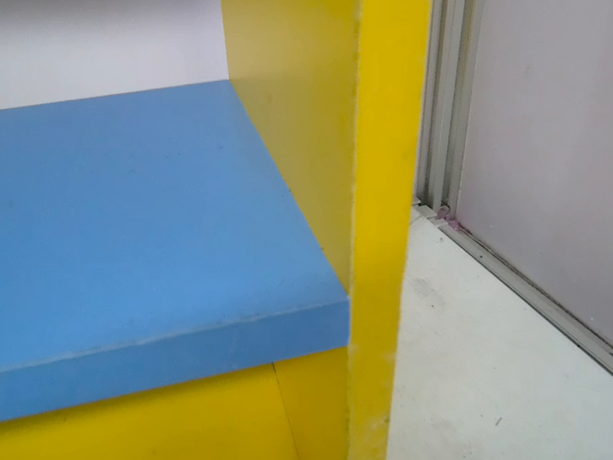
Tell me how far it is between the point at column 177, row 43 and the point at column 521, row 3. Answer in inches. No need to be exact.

10 inches

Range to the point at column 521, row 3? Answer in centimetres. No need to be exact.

36 centimetres

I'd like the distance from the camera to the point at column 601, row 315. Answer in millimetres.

335 millimetres

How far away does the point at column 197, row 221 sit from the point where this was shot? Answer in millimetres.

133 millimetres

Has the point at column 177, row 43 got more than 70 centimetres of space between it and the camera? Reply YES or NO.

NO

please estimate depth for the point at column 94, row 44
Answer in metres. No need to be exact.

0.35 metres

